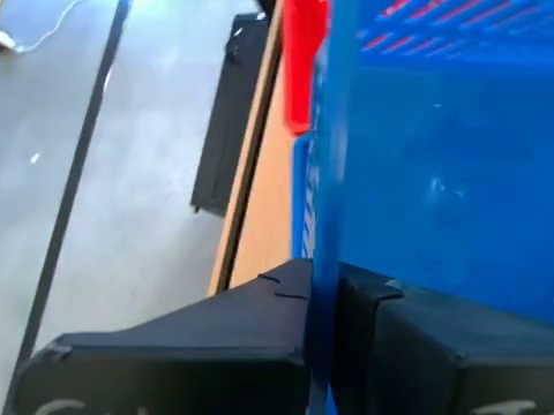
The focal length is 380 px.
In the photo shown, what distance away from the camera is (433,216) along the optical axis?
16.1 cm

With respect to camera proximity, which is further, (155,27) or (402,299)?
(155,27)

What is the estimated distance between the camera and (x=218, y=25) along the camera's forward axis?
5.026 feet

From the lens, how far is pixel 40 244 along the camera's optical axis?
1.57m

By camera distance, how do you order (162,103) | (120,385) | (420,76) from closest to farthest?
(120,385) < (420,76) < (162,103)

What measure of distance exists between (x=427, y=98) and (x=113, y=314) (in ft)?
4.55

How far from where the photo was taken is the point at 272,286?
0.07 metres

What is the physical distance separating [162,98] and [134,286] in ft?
2.48

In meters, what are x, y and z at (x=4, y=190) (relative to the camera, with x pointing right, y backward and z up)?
(-1.301, -1.771, 0.080)

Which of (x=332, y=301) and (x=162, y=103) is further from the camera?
(x=162, y=103)

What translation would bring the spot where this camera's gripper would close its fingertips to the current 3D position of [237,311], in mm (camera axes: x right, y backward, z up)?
(-17, 53, 5)

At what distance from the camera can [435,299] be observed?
0.06m

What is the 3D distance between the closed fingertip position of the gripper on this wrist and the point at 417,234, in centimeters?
7.3

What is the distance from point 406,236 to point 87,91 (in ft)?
6.32

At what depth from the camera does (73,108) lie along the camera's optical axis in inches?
68.85

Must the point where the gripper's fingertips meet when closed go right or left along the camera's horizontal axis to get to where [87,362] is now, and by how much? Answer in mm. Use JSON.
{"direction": "left", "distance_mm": 28}

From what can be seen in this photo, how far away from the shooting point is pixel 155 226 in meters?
1.35

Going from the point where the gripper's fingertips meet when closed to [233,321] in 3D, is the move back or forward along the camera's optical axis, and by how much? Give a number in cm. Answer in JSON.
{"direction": "back", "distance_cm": 5.8}

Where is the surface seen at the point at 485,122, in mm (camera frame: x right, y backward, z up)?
(88, -156, 36)

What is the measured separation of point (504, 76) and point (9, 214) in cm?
203.8

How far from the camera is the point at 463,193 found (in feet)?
0.53

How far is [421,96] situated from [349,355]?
0.12m

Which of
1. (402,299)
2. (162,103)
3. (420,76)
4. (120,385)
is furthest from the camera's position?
(162,103)

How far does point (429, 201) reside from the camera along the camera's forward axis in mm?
160

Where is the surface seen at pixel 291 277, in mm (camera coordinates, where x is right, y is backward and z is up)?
(3, -82, -15)

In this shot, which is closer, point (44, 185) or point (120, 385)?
point (120, 385)

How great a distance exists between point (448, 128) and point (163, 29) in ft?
5.81
